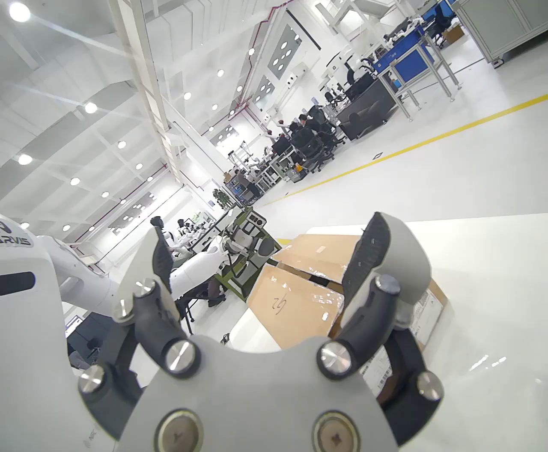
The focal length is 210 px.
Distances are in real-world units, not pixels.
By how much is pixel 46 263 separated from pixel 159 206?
6658 millimetres

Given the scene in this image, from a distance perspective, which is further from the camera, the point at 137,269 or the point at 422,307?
the point at 422,307

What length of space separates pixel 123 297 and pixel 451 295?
469 mm

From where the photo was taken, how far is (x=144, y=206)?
627.4 centimetres

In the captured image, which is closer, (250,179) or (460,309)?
(460,309)

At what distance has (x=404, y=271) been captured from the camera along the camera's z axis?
7.2 cm

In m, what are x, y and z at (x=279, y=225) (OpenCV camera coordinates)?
(0.194, 0.158, 3.433)

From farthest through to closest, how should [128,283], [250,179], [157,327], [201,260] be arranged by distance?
[250,179], [201,260], [128,283], [157,327]

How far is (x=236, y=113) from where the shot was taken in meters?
6.28

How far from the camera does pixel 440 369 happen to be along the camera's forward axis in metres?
0.27

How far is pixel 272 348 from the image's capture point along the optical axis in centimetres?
58.1

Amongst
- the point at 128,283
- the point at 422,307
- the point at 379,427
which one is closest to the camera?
the point at 379,427

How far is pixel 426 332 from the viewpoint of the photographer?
0.30 metres

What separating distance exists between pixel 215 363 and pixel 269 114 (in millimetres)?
6724

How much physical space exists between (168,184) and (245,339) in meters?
6.66

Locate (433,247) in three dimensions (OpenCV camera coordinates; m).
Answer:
(0.364, 0.069, 0.424)

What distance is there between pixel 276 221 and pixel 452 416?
354.3 centimetres

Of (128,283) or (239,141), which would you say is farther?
(239,141)

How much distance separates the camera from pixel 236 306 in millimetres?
2366

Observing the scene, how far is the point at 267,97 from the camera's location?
6.12 meters

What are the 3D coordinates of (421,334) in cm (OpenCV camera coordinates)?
(24.0, 18.5, 29.4)

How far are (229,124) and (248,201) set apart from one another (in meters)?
2.47

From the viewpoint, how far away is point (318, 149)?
4429mm
